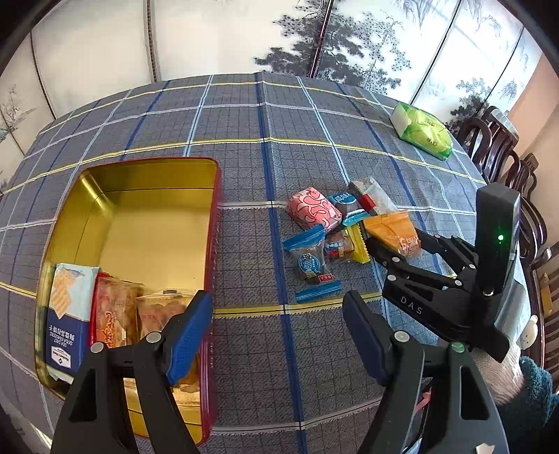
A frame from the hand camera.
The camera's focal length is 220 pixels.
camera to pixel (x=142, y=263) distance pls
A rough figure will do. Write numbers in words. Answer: eighteen centimetres
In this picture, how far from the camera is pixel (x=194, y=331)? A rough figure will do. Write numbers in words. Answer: eight centimetres
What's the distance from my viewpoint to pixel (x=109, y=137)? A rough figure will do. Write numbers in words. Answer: twenty-five centimetres
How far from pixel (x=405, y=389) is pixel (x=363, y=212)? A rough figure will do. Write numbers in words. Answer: nineteen centimetres
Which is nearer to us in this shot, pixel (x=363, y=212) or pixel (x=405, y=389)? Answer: pixel (x=405, y=389)
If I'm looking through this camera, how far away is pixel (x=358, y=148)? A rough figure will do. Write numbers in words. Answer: thirty centimetres
